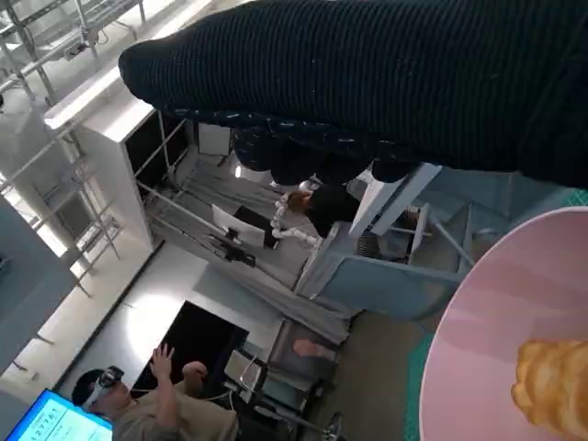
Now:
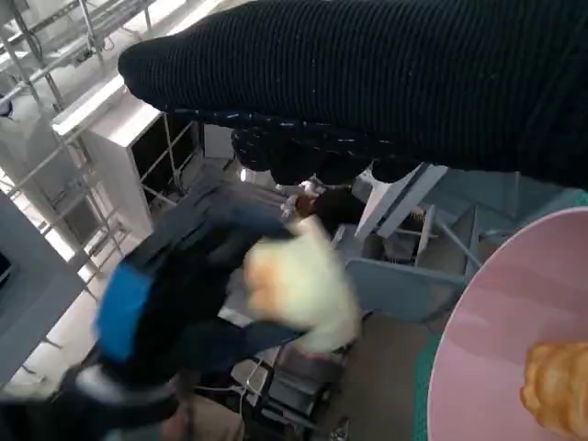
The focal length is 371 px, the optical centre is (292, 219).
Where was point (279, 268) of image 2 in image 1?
moved
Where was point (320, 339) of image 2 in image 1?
moved
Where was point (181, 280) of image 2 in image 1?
moved
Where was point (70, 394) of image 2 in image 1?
moved
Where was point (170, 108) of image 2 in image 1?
on the gripper
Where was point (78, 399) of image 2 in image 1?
moved
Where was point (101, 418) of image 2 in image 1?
moved
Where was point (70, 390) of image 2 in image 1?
moved
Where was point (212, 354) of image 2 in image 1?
moved
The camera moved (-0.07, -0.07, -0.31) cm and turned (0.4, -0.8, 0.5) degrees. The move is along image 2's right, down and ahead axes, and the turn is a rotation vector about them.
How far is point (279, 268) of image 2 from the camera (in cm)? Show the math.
In image 1: it moved, so can't triangulate
Depth by eye ≈ 17.0 cm
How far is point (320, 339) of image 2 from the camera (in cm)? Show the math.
In image 1: it moved, so can't triangulate
Depth by eye ≈ 17.3 cm
